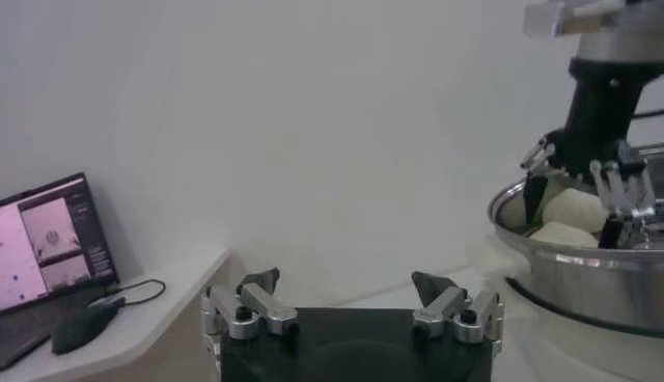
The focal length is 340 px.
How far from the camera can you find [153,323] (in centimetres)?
47.8

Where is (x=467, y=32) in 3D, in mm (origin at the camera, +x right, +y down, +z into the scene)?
(252, -300, 638)

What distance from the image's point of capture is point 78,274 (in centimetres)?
73.2

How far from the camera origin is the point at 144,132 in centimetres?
71.5

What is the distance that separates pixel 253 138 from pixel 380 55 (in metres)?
0.301

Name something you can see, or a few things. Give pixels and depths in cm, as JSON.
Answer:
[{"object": "steamer", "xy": [581, 281], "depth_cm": 28.7}, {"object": "laptop", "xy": [52, 239], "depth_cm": 72.8}]

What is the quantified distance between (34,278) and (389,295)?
2.546ft

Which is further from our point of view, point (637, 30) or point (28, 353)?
point (28, 353)

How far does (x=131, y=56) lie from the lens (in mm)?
687

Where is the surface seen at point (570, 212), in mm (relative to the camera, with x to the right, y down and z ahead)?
(306, 26, 437)

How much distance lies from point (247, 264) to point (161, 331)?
0.296 m

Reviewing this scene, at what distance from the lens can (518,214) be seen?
461mm

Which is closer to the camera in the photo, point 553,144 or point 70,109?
point 553,144

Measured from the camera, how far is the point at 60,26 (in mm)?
683

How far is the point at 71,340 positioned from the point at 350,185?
1.707 ft

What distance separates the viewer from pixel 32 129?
0.730 m

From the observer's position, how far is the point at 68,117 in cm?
71.9

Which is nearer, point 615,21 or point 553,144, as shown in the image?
point 615,21
